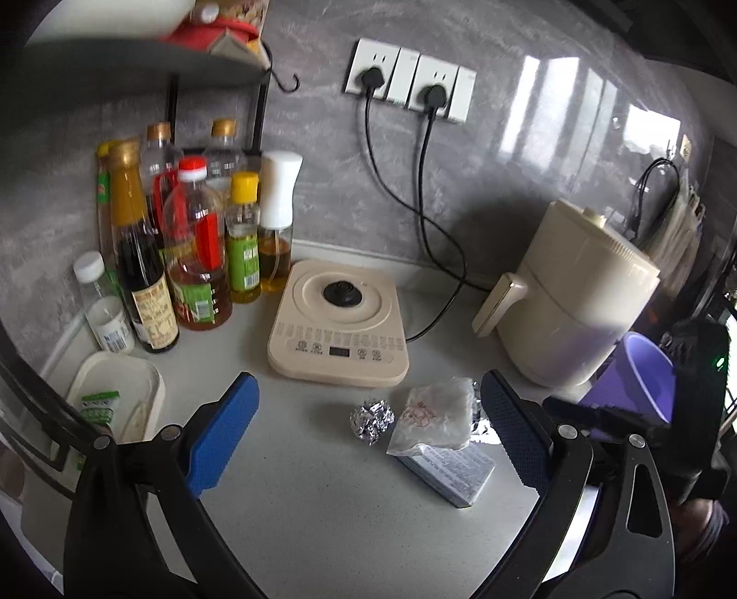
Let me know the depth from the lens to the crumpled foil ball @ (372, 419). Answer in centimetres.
about 25.7cm
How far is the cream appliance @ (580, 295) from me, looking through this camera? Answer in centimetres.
about 29.4cm
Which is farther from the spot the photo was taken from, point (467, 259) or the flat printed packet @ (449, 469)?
point (467, 259)
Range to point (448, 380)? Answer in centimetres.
about 31.1cm
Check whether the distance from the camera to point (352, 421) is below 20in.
yep
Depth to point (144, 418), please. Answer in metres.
about 0.199m
